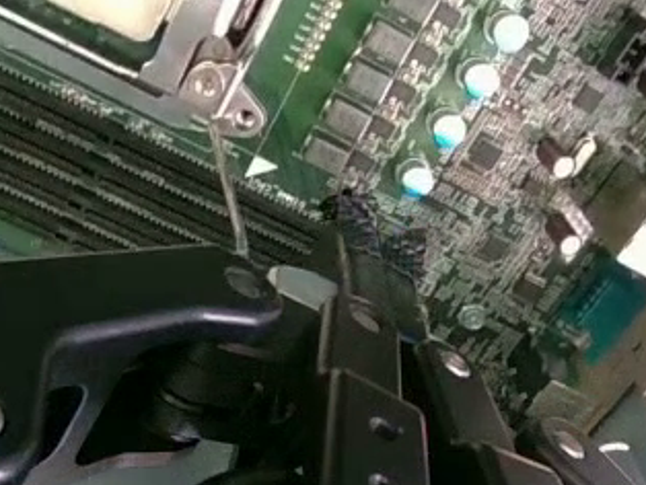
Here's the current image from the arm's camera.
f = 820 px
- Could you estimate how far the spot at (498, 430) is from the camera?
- ~11.0 cm.
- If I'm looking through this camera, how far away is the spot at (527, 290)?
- ~22.8 cm.
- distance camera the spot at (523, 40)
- ~19.3 cm.
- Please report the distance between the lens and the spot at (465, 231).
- ~22.2 cm.
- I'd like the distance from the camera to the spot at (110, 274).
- ~9.8 cm.
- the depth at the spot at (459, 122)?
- ~20.1 cm.
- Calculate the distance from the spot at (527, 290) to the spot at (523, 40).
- ~7.0 cm.
